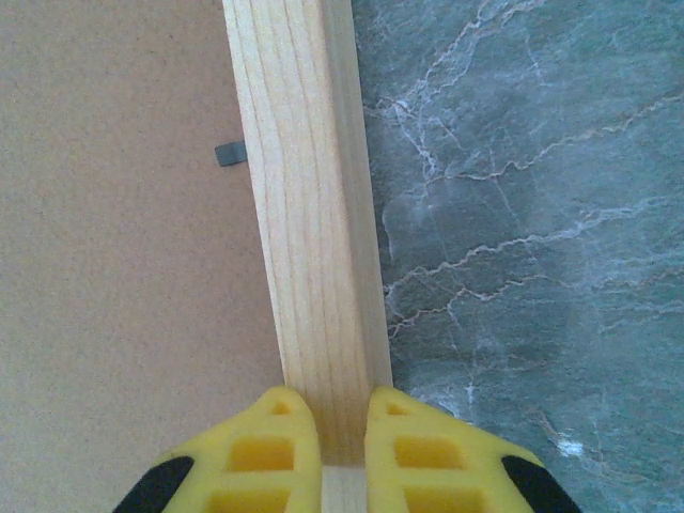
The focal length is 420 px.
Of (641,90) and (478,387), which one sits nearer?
(641,90)

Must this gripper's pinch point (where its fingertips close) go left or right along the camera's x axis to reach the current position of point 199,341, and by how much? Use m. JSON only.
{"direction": "left", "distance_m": 0.043}

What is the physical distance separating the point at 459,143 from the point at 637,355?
62mm

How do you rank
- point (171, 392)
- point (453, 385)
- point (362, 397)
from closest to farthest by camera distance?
point (362, 397) → point (453, 385) → point (171, 392)

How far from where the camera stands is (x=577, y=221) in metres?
0.090

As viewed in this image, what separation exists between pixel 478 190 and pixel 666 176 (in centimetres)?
3.7

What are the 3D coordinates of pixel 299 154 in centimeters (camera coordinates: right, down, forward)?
(-0.9, -1.8, 7.8)

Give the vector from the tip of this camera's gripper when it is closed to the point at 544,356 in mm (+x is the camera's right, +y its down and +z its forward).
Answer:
(47, -11, 6)

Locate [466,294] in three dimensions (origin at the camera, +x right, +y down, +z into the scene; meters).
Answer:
(0.029, 0.010, 0.100)

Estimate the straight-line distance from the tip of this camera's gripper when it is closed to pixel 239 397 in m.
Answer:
0.042

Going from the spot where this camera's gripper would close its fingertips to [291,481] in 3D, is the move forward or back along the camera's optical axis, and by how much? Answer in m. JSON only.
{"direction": "back", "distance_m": 0.035}

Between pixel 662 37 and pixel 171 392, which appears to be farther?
pixel 171 392

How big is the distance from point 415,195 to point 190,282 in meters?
0.067

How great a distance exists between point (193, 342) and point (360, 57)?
0.089m

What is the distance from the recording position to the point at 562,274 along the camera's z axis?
0.307ft

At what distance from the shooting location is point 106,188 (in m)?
0.116

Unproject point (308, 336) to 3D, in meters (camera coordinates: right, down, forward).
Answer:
(-0.008, 0.017, 0.085)

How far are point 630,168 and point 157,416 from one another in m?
0.144

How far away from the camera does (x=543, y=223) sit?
0.092m

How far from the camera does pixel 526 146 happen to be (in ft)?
0.294

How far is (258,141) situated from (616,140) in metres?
0.072

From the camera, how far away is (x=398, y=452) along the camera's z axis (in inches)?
2.67

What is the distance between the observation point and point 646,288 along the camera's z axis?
3.54 inches

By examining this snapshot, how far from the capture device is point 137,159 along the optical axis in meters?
0.112

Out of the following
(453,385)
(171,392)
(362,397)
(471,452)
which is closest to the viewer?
(471,452)

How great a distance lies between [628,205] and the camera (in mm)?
87
